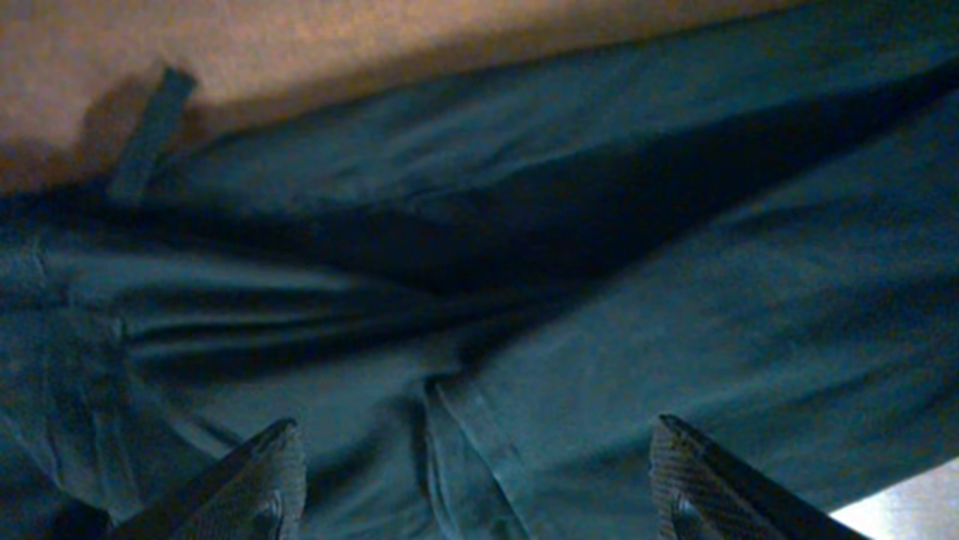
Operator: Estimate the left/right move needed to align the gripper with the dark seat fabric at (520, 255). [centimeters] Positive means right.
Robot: +1.9
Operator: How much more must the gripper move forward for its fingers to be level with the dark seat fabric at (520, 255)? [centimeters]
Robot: 13.1
